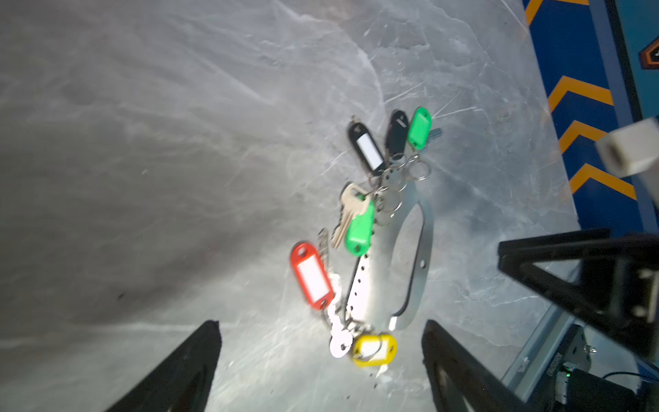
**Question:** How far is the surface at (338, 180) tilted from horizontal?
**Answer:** 0°

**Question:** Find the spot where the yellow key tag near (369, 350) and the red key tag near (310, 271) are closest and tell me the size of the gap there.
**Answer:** 40mm

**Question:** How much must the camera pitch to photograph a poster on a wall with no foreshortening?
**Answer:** 61°

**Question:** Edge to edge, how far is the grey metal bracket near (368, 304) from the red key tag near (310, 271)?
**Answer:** 19mm

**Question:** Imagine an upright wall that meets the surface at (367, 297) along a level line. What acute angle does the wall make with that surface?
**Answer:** 87°

